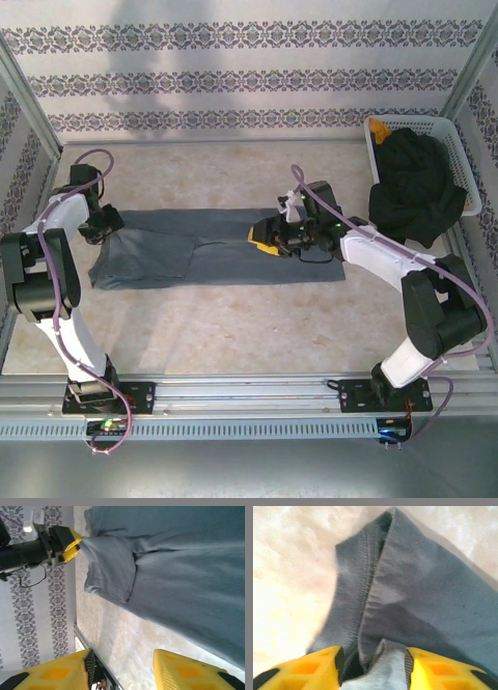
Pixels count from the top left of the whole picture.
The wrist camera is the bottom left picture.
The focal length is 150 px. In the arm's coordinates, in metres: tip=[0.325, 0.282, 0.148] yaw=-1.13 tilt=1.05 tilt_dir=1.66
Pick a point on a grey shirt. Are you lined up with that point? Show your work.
Grey shirt: pixel (183, 563)
Going straight down, the gripper lands at: (228, 622)
Error right in the picture: about -0.059 m
Error up in the picture: about 0.067 m
Picture right, in the arm's axes = (cos(yaw), sin(yaw)) = (cos(-1.13), sin(-1.13)) = (0.427, -0.904)
Picture up, in the arm's axes = (-sin(yaw), cos(yaw)) = (0.904, 0.427)
Move = error right * picture right + error up * picture up = -0.059 * (0.427, -0.904) + 0.067 * (0.904, 0.427) = (0.035, 0.082) m
New position = tip + move = (0.325, 0.282) + (0.035, 0.082) = (0.360, 0.364) m
Distance to move = sqrt(0.035^2 + 0.082^2) = 0.089 m
Lined up (within 0.02 m)? 0.089 >= 0.02, so no
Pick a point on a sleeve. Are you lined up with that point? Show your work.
Sleeve: pixel (111, 571)
Going straight down, the gripper lands at: (228, 622)
Error right in the picture: about -0.260 m
Error up in the picture: about 0.063 m
Picture right, in the arm's axes = (cos(yaw), sin(yaw)) = (cos(-1.13), sin(-1.13)) = (0.427, -0.904)
Picture up, in the arm's axes = (-sin(yaw), cos(yaw)) = (0.904, 0.427)
Move = error right * picture right + error up * picture up = -0.260 * (0.427, -0.904) + 0.063 * (0.904, 0.427) = (-0.054, 0.262) m
New position = tip + move = (0.325, 0.282) + (-0.054, 0.262) = (0.271, 0.544) m
Distance to move = sqrt((-0.054)^2 + 0.262^2) = 0.268 m
Lined up (within 0.02 m)? 0.268 >= 0.02, so no
